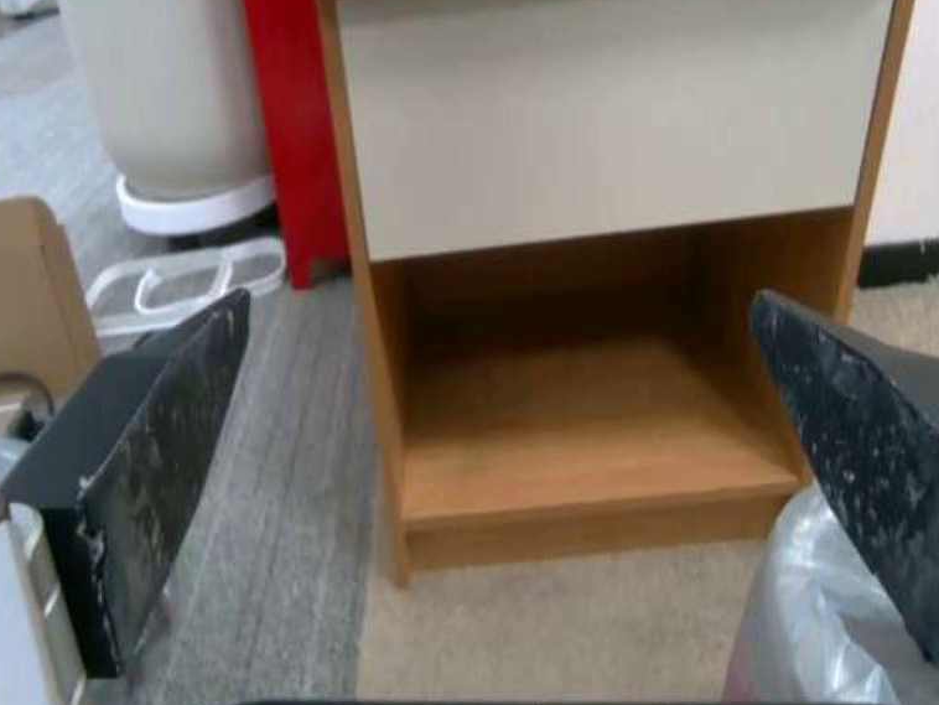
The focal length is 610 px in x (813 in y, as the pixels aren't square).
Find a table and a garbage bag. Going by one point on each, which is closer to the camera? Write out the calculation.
Table: pixel (616, 98), depth ~ 41.1 cm
Garbage bag: pixel (828, 616), depth ~ 23.1 cm
Comparison: 23.1 < 41.1
Answer: garbage bag
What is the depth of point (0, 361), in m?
0.829
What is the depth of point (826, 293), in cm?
49.4
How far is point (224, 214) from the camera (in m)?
1.073
